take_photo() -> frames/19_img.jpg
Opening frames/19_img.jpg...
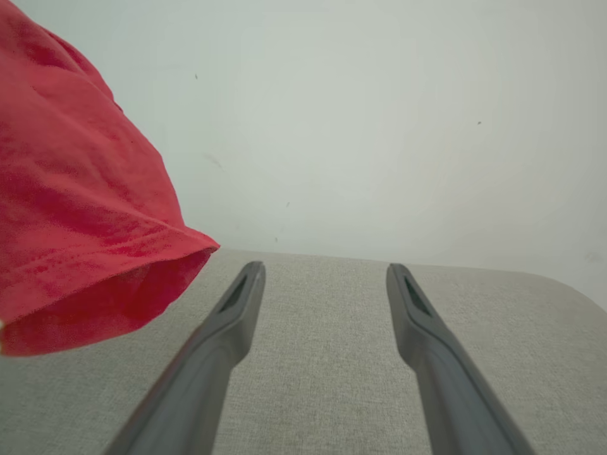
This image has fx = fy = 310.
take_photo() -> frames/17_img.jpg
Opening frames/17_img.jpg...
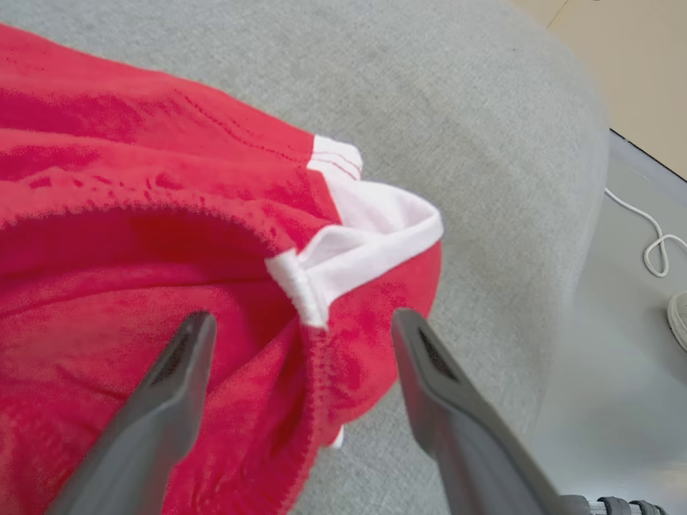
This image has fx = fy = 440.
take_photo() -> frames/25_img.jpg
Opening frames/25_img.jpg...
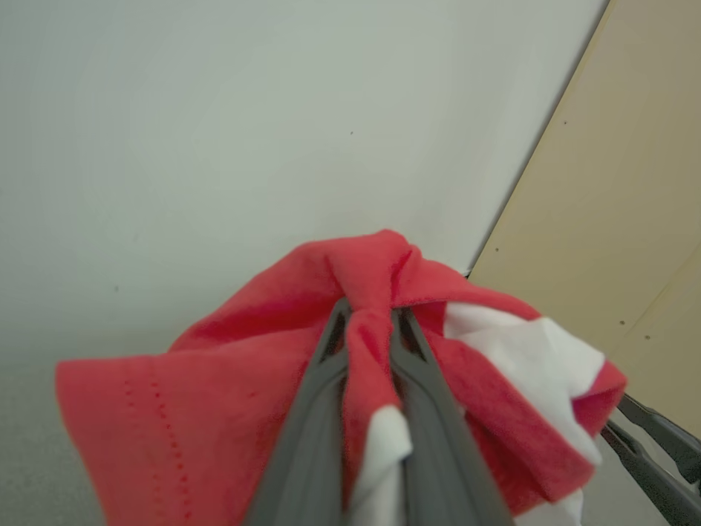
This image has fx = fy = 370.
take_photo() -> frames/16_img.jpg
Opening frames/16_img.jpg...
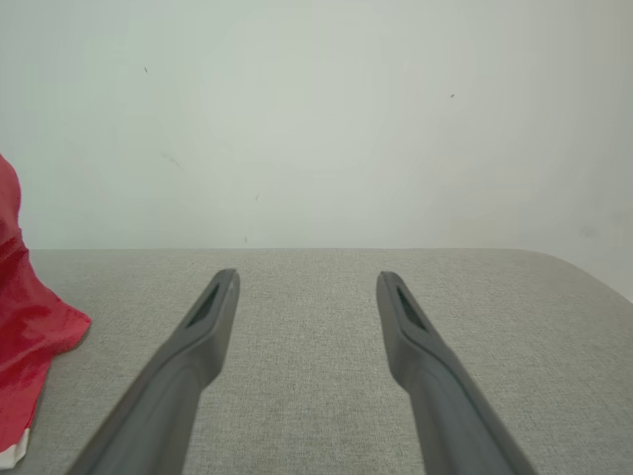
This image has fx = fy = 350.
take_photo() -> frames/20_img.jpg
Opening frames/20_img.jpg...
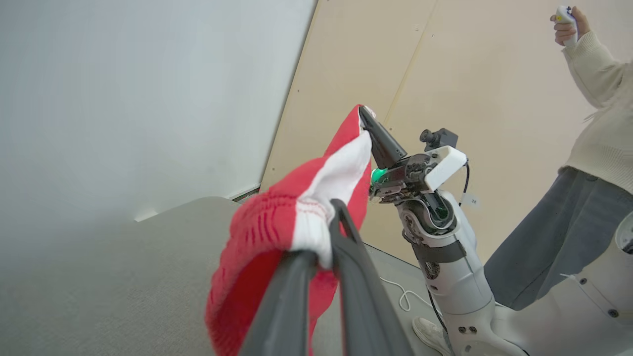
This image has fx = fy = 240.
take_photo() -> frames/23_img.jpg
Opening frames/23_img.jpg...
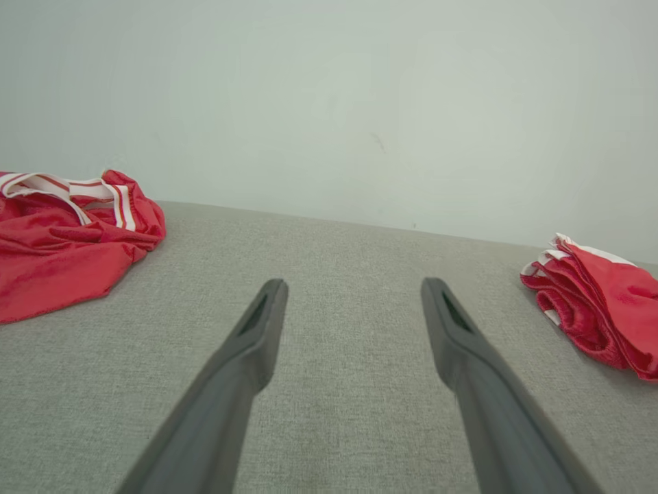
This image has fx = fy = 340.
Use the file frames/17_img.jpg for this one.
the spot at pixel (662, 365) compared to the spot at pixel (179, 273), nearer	the spot at pixel (179, 273)
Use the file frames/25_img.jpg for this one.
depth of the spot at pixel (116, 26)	14.9 inches
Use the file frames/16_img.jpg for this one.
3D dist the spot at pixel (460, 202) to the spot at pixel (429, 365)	26.5 inches
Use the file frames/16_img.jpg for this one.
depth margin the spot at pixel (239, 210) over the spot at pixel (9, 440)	20.2 inches
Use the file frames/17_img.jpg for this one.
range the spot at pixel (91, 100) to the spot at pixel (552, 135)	9.7 inches
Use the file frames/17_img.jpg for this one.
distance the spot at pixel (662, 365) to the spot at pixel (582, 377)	7.4 inches
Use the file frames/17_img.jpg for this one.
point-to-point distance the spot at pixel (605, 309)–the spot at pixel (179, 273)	34.4 inches
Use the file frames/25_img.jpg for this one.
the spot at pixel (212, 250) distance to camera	23.6 inches
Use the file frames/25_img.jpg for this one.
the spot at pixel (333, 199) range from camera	27.0 inches
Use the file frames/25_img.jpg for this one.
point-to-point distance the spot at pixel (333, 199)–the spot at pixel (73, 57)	16.4 inches
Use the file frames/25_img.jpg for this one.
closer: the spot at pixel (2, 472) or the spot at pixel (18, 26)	the spot at pixel (2, 472)
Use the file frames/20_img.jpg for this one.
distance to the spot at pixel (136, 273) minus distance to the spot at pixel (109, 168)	-8.0 inches
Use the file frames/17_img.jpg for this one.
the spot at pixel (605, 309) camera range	32.5 inches
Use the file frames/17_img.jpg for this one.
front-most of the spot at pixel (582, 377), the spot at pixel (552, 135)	the spot at pixel (552, 135)
